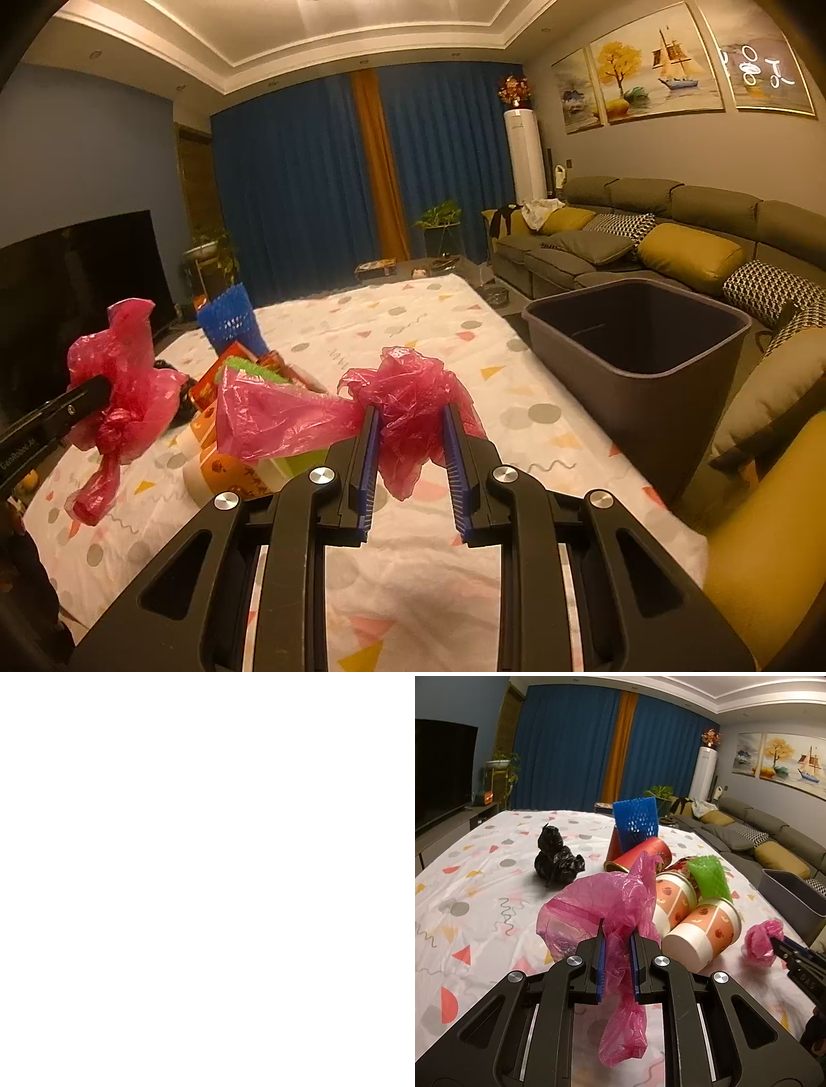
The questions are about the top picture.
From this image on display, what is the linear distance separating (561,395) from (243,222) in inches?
143.66

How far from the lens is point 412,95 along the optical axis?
2.728 metres

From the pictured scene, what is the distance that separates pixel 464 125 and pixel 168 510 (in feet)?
12.372

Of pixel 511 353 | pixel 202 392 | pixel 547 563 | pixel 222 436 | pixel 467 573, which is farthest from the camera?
pixel 511 353

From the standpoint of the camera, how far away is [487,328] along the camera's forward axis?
1.525ft

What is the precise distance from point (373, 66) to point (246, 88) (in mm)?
1384

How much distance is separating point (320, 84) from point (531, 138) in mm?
2367

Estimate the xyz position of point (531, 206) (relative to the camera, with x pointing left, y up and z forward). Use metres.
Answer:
(-1.086, 1.191, 2.571)

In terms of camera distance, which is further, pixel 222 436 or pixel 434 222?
pixel 434 222

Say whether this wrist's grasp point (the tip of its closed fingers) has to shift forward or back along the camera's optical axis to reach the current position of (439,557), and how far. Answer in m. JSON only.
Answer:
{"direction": "forward", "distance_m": 0.041}

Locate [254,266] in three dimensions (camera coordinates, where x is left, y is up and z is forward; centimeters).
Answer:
(176.8, 81.3, 321.9)

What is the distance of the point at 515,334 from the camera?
1.444 feet

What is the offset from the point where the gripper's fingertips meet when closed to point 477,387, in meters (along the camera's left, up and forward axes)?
(-0.071, -0.017, 0.211)

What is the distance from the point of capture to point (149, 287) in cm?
153.9

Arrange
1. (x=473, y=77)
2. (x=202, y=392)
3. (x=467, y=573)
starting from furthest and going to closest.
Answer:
1. (x=473, y=77)
2. (x=202, y=392)
3. (x=467, y=573)

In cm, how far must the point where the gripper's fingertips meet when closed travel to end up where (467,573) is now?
11.6

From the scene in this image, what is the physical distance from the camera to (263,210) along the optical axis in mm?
3020

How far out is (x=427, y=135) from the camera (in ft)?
9.608

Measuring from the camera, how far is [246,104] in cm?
251.1

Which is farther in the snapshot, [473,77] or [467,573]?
[473,77]

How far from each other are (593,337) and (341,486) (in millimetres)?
446

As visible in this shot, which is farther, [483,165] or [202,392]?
[483,165]

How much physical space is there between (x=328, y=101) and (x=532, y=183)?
238.2 centimetres

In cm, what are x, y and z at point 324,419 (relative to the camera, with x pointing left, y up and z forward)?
(3.2, -3.1, 11.3)

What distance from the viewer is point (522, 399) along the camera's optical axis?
1.005 ft

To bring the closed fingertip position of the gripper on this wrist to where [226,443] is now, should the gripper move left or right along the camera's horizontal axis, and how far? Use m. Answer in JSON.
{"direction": "left", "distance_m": 0.071}

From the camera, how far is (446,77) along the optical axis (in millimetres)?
2652
